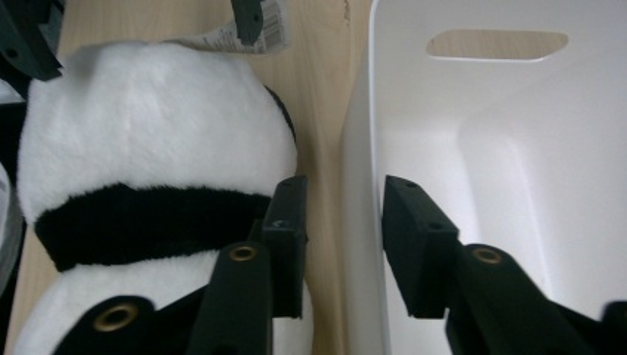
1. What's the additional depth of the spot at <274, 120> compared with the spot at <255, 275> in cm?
Looks like 11.4 centimetres.
